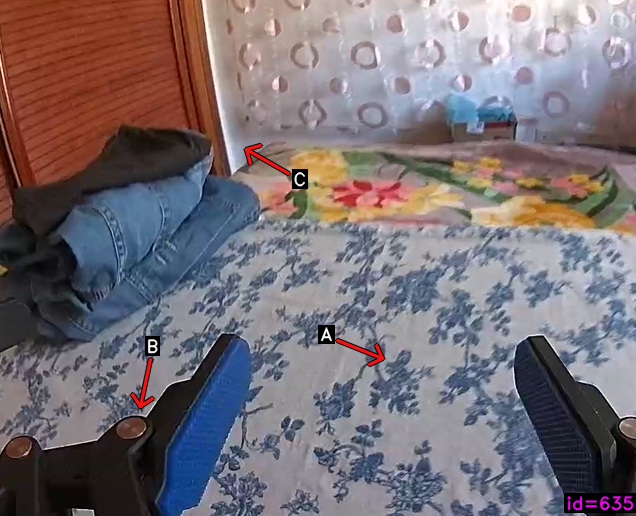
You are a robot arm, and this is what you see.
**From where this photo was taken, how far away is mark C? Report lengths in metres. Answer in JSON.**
{"value_m": 2.336}

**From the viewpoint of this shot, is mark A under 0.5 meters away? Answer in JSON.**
{"value": true}

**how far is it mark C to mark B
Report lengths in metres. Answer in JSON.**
{"value_m": 2.163}

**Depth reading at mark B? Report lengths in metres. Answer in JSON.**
{"value_m": 0.309}

